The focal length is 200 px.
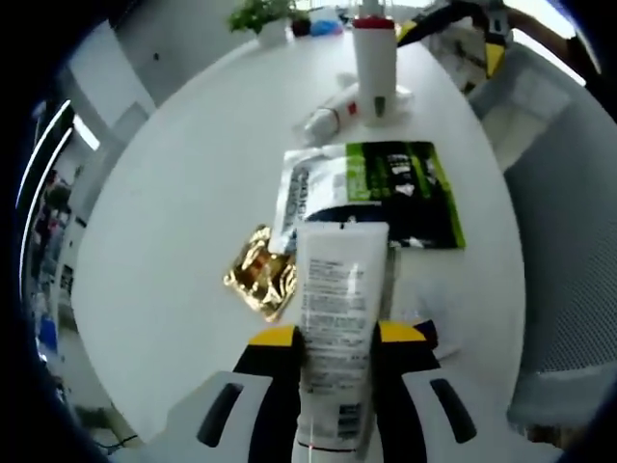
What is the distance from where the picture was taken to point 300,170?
0.628 ft

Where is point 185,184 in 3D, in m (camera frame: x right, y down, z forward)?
(-0.200, -0.075, 0.229)

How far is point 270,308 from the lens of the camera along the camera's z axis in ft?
0.474

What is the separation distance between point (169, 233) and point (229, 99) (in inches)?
12.53

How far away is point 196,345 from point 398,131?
11.90 inches

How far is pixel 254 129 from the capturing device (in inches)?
9.67

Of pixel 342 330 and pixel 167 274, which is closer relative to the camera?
pixel 342 330

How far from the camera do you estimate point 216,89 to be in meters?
0.403

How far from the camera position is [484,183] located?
0.514 feet

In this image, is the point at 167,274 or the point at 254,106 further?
the point at 254,106

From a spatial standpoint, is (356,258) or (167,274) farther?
(167,274)

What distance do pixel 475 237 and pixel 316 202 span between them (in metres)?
0.140

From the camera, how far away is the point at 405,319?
126mm

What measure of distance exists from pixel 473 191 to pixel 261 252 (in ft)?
0.662

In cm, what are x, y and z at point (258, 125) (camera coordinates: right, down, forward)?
(-9.9, -15.9, 24.8)

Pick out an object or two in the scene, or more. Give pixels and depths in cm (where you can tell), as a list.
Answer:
- gold foil packet (260, 270): 15.7 cm
- white squeeze tube (334, 318): 10.5 cm
- potted plant (260, 18)
- round white table (183, 193): 22.2 cm

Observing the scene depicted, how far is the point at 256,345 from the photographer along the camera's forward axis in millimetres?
83

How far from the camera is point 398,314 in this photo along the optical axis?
12.8cm
